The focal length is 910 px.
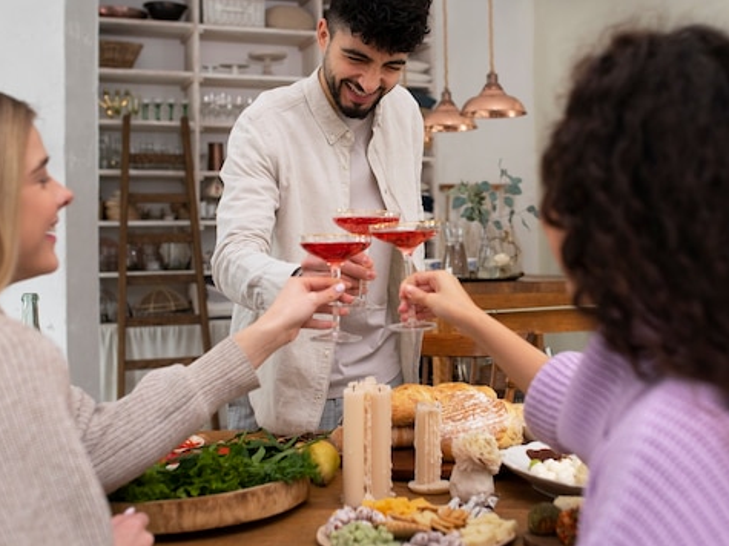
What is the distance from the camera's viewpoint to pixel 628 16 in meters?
0.99

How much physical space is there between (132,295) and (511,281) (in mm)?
3256

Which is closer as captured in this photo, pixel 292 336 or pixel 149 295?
pixel 292 336

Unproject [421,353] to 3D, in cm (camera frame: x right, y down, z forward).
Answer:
(16, 23, 258)

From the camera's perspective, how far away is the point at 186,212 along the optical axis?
6702mm

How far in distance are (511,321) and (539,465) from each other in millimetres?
2938

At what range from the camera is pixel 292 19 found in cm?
694

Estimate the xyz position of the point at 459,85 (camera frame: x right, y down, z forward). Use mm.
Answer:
(822, -1624, 7826)

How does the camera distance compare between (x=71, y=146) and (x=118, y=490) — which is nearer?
(x=118, y=490)

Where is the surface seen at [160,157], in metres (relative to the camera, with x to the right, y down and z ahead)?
(-1.43, -0.81, 6.43)

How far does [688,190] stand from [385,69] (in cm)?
169

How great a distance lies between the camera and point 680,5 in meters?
6.37

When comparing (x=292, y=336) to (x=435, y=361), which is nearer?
(x=292, y=336)

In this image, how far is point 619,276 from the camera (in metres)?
0.86

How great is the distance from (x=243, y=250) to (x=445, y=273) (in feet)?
2.22

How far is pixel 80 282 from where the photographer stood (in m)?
3.20

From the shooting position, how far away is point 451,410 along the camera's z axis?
72.1 inches

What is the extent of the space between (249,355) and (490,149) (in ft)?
21.7

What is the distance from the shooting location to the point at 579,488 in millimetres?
1524

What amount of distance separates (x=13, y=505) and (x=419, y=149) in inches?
75.8

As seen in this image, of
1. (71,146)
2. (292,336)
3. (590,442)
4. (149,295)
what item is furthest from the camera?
(149,295)

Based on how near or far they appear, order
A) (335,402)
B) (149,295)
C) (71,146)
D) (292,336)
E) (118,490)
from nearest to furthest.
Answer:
1. (118,490)
2. (292,336)
3. (335,402)
4. (71,146)
5. (149,295)

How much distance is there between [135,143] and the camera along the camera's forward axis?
22.5 feet
